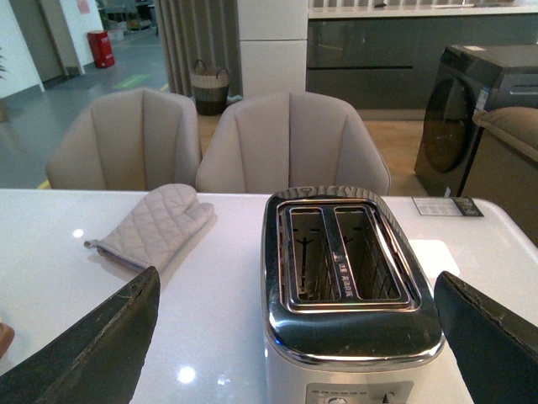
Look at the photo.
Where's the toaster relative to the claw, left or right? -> right
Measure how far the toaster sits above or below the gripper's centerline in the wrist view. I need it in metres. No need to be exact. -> down: 0.15
